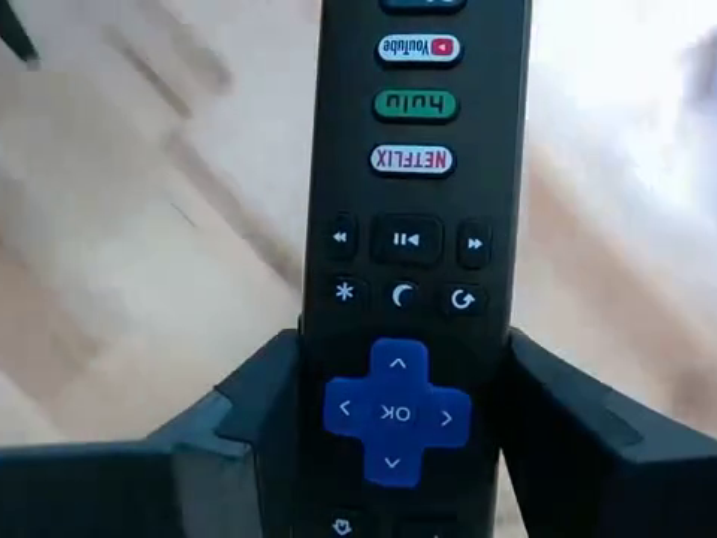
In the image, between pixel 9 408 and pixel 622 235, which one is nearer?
pixel 9 408

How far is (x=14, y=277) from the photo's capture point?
0.178m

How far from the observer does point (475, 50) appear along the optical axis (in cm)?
8.8

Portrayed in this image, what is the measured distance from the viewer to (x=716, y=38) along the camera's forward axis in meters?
0.265

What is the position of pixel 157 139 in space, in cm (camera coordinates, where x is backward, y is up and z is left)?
(-19.7, 5.2, 8.2)

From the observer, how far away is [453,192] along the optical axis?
0.289 ft

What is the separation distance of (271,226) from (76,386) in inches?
3.64

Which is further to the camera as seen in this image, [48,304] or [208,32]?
[208,32]

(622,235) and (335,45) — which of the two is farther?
(622,235)

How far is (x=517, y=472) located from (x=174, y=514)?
64 millimetres

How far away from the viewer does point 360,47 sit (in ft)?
0.299

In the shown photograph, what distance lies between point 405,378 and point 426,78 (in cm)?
5.5

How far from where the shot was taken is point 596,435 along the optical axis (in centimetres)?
6.2

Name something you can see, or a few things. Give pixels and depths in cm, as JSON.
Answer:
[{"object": "remote control", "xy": [399, 284], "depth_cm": 8.8}]

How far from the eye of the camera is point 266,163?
20.4cm

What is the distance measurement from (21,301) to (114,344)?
0.120 ft

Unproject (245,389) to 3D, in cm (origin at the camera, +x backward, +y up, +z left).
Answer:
(-7.6, -1.9, 1.8)

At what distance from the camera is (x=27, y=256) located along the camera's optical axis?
180 mm
